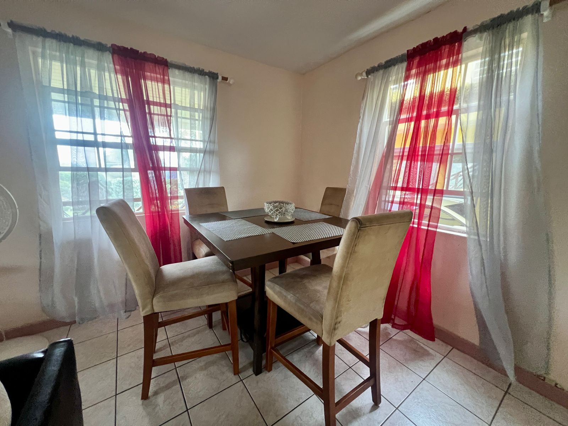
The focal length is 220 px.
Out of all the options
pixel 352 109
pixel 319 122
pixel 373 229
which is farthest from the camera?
pixel 319 122

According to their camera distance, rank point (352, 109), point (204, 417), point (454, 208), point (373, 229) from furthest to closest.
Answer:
point (352, 109) > point (454, 208) > point (204, 417) > point (373, 229)

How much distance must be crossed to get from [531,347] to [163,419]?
201 cm

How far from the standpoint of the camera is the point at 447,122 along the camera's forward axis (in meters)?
1.45

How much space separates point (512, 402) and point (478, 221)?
0.98 meters

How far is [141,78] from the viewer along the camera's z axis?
1765 mm

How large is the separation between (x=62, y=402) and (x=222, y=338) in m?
1.11

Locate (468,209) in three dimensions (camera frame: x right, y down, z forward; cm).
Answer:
(115, -2, 139)

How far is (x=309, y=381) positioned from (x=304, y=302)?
0.36m

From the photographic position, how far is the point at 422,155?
1.55 meters

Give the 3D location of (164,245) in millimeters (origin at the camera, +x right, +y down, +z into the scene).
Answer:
(-1054, 283, 1964)

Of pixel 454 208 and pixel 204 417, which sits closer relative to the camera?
pixel 204 417

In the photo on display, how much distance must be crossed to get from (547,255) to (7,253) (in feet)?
11.0

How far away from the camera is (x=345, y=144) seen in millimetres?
2270

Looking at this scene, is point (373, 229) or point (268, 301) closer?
point (373, 229)

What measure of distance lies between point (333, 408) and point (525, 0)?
2286 mm

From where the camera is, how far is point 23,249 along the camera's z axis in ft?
5.22

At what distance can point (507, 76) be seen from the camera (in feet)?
4.07

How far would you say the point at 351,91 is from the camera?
85.1 inches

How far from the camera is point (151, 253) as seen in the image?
1.34 meters

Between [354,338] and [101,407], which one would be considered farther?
[354,338]

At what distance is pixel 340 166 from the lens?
2.33m

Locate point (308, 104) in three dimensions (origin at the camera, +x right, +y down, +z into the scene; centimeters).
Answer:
(29, -131, 270)
